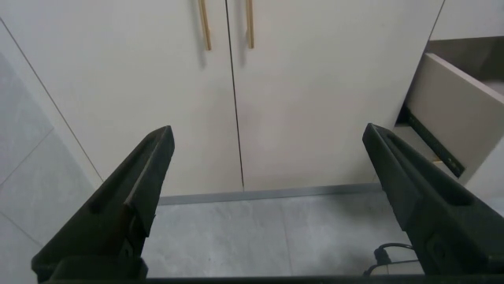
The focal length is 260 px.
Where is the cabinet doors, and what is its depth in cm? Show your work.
Position in the image: (316, 94)
Edge pixels: (236, 95), (405, 95)
Size in pixels = 405 − 236 = 169 px
Actual size ≈ 40.5 cm
Distance from the camera = focal length × actual size / size in pixels = 260 × 40.5 / 169 = 62.3 cm
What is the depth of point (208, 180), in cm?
77.2
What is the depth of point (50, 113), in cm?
59.2
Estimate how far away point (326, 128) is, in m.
0.67
